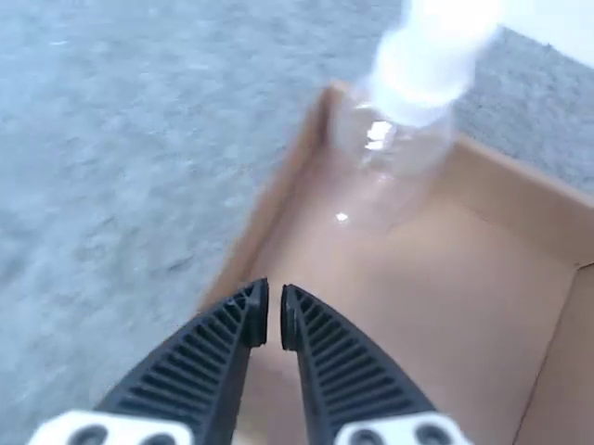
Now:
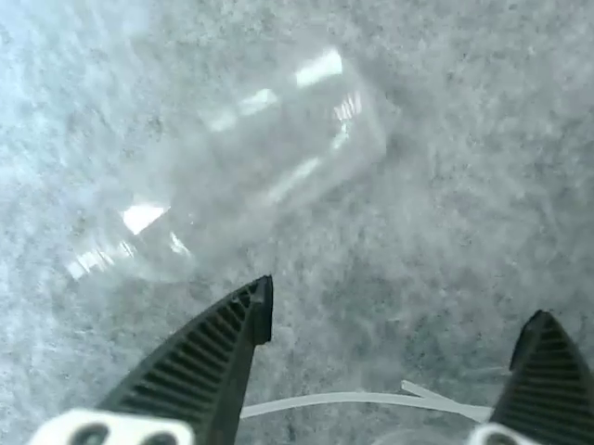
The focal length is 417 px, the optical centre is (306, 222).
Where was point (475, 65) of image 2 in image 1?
[68, 209]
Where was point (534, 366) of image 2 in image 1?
on the gripper
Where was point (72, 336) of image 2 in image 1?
out of view
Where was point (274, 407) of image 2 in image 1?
out of view
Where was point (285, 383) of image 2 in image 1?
out of view
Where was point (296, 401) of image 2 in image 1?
out of view
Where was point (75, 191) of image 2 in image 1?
out of view
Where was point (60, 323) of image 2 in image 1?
out of view
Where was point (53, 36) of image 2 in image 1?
out of view
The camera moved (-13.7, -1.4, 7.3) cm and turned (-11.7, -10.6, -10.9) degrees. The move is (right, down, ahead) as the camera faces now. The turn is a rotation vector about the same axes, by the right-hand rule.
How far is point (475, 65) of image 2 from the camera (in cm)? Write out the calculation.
Match in image 1: (68, 209)
Lens distortion: small
Corrected for the turn = (68, 209) rotated by (11.7, 10.6, 10.9) degrees = (169, 91)
Disparity in x = 169 - 475 = -306 px
Pixels from centre = 169 - 306 = -137 px
Depth = (focal length × move right - pixels from centre × move ahead) / disparity = (417 × (-13.7) - (-137) × 7.3) / (-306) = (-5712.9 - (-1000.1)) / (-306) = -4712.8 / (-306) = 15.4 cm
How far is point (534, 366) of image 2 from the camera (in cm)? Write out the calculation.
Match in image 1: it moves with the camera, so can't triangulate
Depth by eye ≈ 9.1 cm
